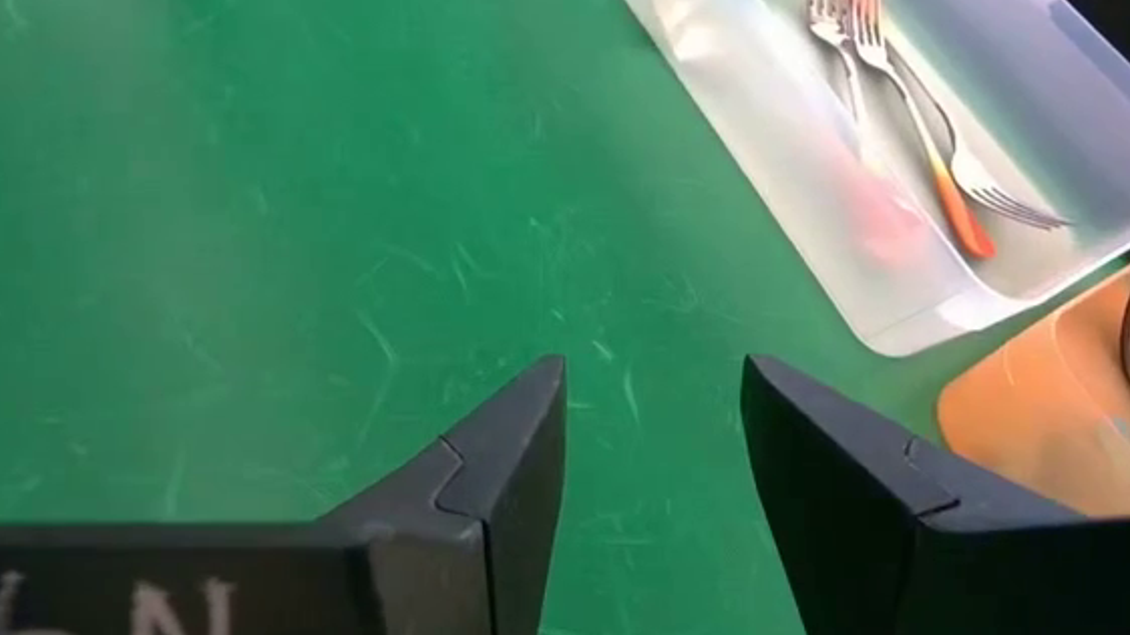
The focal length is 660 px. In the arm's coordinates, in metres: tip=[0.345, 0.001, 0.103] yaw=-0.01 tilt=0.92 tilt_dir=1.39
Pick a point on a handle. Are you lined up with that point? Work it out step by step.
Handle: pixel (976, 240)
Where the gripper would land if it went straight down: (566, 517)
Error right in the image ~ 0.191 m
Error up in the image ~ 0.134 m
Image right, in the arm's axes = (cos(yaw), sin(yaw)) = (cos(-0.01), sin(-0.01)) = (1.000, -0.010)
Image up, in the arm's axes = (-sin(yaw), cos(yaw)) = (0.010, 1.000)
Move = error right * image right + error up * image up = 0.191 * (1.000, -0.010) + 0.134 * (0.010, 1.000) = (0.192, 0.132) m
New position = tip + move = (0.345, 0.001) + (0.192, 0.132) = (0.537, 0.133) m
Length of the move = sqrt(0.192**2 + 0.132**2) = 0.233 m
Lined up (within 0.02 m)? 0.233 >= 0.02, so no
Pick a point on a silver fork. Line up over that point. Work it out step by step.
Silver fork: pixel (970, 173)
Where the gripper would land if it went straight down: (566, 517)
Error right in the image ~ 0.201 m
Error up in the image ~ 0.176 m
Image right, in the arm's axes = (cos(yaw), sin(yaw)) = (cos(-0.01), sin(-0.01)) = (1.000, -0.010)
Image up, in the arm's axes = (-sin(yaw), cos(yaw)) = (0.010, 1.000)
Move = error right * image right + error up * image up = 0.201 * (1.000, -0.010) + 0.176 * (0.010, 1.000) = (0.203, 0.174) m
New position = tip + move = (0.345, 0.001) + (0.203, 0.174) = (0.548, 0.175) m
Length of the move = sqrt(0.203**2 + 0.174**2) = 0.267 m
Lined up before the move (within 0.02 m)? 0.267 >= 0.02, so no
